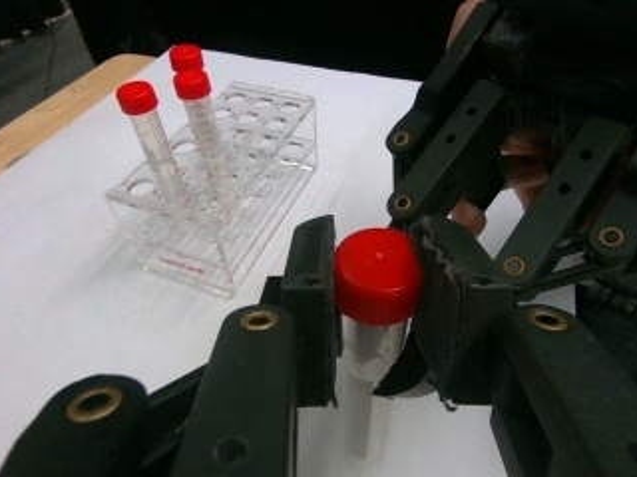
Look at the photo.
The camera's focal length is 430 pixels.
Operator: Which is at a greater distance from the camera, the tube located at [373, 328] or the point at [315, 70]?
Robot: the point at [315, 70]
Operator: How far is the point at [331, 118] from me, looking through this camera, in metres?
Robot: 0.46 metres
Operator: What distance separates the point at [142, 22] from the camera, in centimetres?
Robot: 136 centimetres
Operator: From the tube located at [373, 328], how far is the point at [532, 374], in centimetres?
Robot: 4 centimetres
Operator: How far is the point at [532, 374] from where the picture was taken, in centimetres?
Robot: 6 centimetres
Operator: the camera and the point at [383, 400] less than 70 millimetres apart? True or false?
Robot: false
